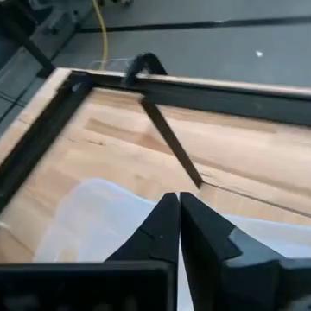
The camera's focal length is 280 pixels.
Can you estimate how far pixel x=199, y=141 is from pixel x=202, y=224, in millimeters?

314

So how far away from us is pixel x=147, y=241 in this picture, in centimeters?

6.7

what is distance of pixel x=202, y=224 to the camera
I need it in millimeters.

77

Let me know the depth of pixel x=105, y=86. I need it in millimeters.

558

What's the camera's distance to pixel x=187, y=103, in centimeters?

43.5

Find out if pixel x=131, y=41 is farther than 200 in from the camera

No.

